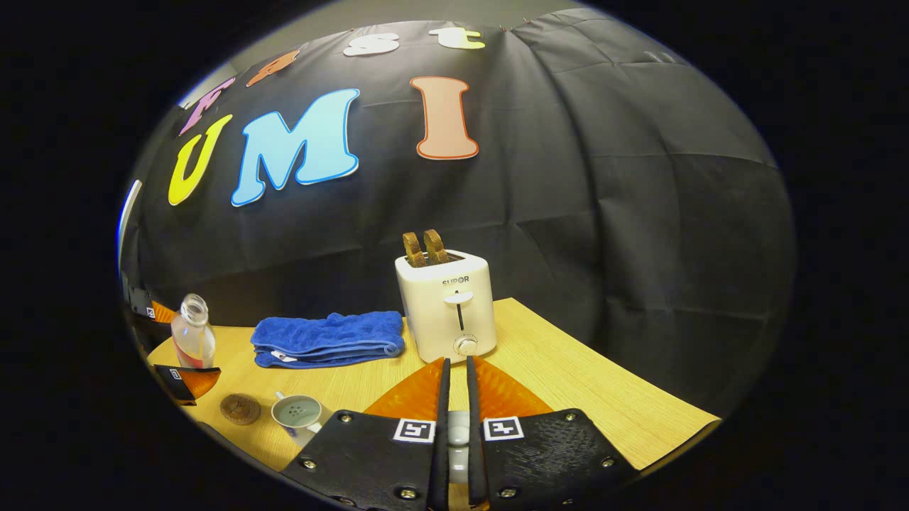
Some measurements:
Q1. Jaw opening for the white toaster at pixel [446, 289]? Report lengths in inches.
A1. 4.4 inches

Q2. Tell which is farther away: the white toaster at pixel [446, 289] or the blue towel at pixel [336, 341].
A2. The blue towel

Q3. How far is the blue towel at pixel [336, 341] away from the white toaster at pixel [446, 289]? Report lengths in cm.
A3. 21.6 centimeters

